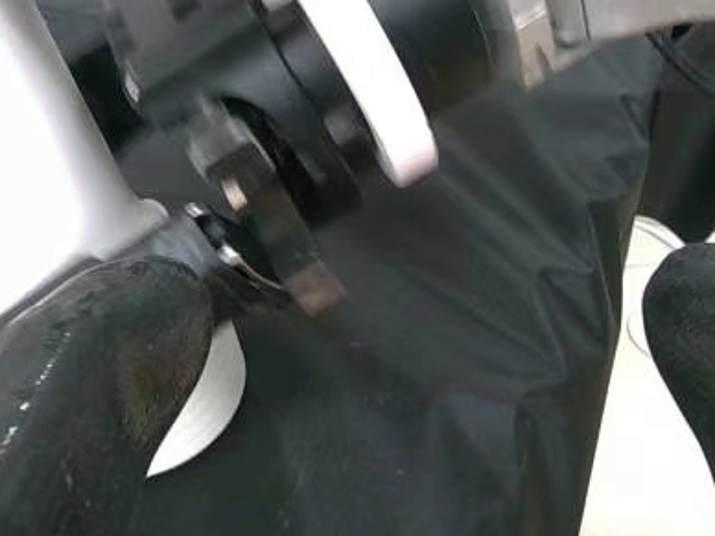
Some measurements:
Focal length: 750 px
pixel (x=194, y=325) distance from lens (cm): 9.7
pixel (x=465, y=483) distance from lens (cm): 18.7
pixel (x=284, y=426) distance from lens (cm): 20.3
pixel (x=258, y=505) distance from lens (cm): 19.0
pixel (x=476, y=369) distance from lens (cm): 20.8
